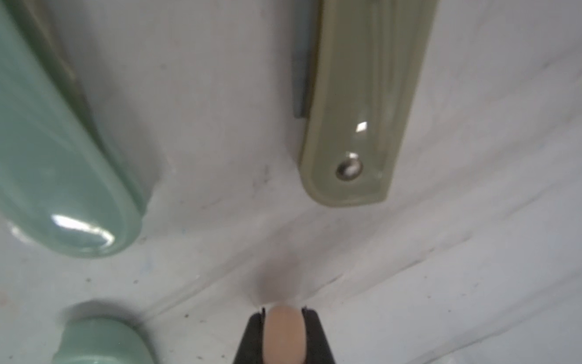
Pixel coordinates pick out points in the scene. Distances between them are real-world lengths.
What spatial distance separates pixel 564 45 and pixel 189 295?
0.365 feet

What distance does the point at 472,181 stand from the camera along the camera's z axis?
86 mm

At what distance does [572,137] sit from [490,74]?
3.9 cm

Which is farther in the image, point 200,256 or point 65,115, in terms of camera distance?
point 200,256

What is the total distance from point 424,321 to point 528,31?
114mm

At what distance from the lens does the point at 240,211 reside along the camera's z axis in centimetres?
7.4

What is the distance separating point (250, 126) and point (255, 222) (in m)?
0.03

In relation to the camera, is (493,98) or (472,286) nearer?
(493,98)

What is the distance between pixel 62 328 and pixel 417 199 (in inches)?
4.30

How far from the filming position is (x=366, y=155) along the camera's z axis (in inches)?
2.47

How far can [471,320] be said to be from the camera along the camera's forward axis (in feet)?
0.48

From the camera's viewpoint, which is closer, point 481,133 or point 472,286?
point 481,133

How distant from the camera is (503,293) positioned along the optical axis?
135mm

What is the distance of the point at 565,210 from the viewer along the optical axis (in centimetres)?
10.5

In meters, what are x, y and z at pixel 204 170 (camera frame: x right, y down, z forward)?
(-0.019, -0.002, 0.064)

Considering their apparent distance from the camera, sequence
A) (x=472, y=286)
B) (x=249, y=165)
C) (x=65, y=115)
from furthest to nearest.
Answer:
(x=472, y=286) > (x=249, y=165) > (x=65, y=115)

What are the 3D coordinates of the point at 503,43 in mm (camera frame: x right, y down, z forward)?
(44, -27, 62)

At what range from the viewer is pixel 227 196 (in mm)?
70

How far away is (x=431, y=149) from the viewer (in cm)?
7.5

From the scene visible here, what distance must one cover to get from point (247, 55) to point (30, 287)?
0.08m

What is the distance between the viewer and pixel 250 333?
0.09 m

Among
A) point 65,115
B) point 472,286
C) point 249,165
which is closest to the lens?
point 65,115

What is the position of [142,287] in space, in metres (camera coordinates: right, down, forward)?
(-0.042, 0.028, 0.084)
